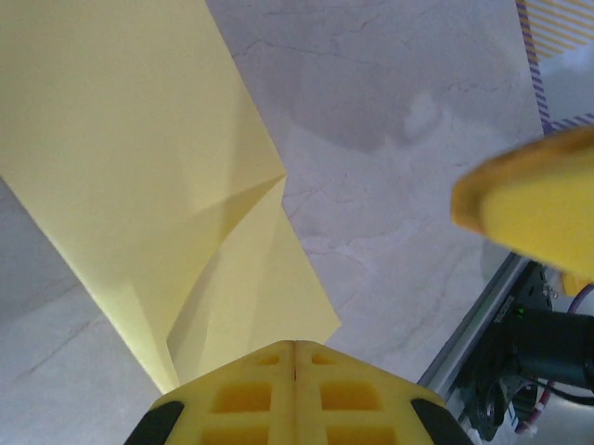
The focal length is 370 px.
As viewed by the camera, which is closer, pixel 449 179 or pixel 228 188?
pixel 228 188

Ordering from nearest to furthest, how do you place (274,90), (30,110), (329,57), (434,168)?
(30,110), (274,90), (329,57), (434,168)

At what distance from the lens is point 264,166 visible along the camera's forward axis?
0.623 ft

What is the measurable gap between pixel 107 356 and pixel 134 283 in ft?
0.10

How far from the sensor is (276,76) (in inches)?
7.78

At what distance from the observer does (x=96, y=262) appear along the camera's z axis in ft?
0.46

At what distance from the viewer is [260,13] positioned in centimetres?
19.3

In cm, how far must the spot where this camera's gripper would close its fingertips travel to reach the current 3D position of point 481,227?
6.7

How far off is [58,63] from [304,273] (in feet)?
0.48

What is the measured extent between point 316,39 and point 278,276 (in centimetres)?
14.3

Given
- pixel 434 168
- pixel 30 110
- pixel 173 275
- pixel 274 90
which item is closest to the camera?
pixel 30 110

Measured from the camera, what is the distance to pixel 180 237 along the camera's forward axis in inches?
6.30

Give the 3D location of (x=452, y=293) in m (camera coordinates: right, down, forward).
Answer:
(0.134, 0.058, 0.301)

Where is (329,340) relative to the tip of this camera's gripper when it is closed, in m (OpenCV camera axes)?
(0.021, 0.033, 0.119)

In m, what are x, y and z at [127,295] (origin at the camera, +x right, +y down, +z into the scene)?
(-0.066, 0.029, 0.145)

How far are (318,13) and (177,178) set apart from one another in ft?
0.46

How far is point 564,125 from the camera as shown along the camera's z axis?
512mm

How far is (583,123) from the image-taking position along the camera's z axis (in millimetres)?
497

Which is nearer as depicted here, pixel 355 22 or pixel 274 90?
pixel 274 90

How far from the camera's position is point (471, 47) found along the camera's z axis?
0.35 m

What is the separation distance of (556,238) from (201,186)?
0.13 meters

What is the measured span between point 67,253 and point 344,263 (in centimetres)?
14.7

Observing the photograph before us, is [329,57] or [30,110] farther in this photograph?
[329,57]

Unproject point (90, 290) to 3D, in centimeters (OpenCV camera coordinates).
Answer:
(-7.6, 2.5, 13.7)

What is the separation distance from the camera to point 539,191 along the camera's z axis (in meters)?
0.10

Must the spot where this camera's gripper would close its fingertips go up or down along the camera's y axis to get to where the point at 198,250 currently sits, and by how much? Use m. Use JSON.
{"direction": "up", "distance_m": 0.023}

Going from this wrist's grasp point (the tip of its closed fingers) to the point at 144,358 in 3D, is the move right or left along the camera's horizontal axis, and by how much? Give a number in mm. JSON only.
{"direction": "left", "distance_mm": 61}
